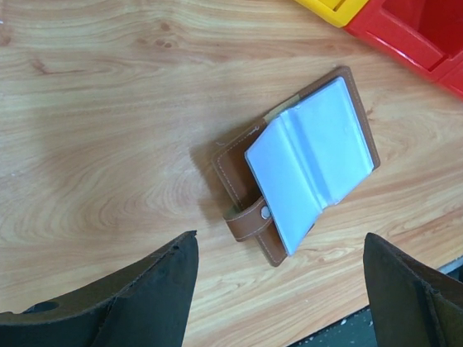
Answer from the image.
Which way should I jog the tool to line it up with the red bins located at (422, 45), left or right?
I'm going with right.
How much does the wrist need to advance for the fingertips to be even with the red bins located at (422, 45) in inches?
Around 8.3 inches forward.
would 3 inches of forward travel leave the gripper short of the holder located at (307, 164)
yes
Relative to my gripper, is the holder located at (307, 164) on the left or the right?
Right, as far as I can tell.
